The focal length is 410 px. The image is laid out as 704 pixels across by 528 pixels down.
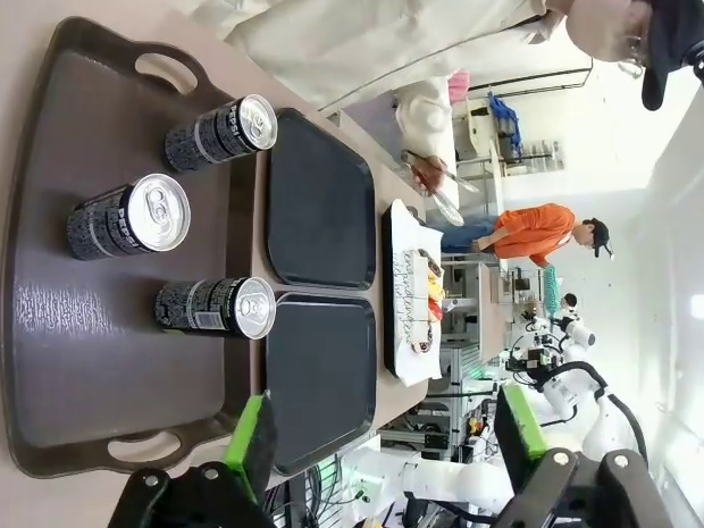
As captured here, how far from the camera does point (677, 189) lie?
2834 mm

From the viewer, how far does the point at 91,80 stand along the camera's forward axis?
30.3cm

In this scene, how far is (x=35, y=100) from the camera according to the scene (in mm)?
252

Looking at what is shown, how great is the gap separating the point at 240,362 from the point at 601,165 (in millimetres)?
4082

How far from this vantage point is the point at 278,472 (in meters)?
0.513

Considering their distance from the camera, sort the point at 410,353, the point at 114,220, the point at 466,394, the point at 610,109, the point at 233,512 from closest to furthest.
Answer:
the point at 233,512 → the point at 114,220 → the point at 410,353 → the point at 466,394 → the point at 610,109

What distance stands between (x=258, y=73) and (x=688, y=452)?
3.959m

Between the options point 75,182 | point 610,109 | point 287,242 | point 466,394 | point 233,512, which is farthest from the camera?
point 610,109

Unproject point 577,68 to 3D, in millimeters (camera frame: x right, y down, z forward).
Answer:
(2230, -1987, 3356)

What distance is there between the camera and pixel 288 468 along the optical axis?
0.532 metres

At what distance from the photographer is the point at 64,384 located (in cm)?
27.2

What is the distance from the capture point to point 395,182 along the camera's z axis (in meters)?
0.986

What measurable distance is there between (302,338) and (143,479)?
0.519 m

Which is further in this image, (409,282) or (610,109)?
(610,109)

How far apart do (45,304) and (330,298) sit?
471mm

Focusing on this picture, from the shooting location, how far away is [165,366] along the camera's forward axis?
0.374 meters

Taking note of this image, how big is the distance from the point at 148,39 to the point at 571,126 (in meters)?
4.180

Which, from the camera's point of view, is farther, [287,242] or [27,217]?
[287,242]

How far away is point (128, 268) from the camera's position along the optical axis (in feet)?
1.136

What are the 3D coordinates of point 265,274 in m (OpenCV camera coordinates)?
(-0.116, 0.013, 0.536)

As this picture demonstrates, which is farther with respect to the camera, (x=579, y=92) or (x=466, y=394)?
(x=579, y=92)

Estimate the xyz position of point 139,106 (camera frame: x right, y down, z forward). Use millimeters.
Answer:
(-216, -161, 357)

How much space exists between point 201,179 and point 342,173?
0.356 m
